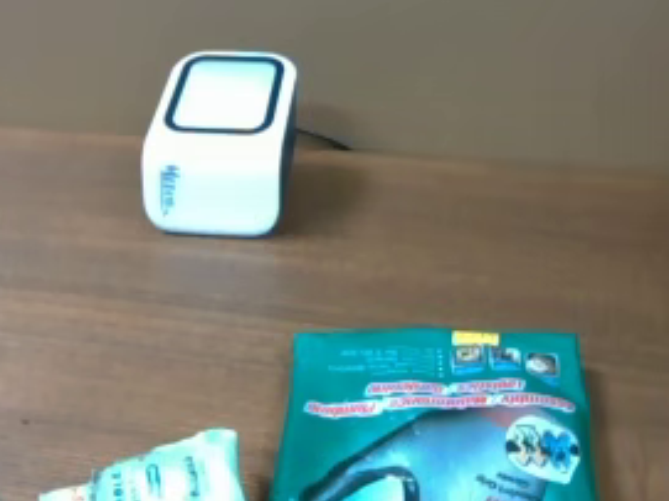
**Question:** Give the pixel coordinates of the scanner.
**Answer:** x=223, y=141

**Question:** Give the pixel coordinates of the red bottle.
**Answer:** This image doesn't seem to have a red bottle in it.

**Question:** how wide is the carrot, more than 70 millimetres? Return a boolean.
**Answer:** The camera can't see the carrot from here.

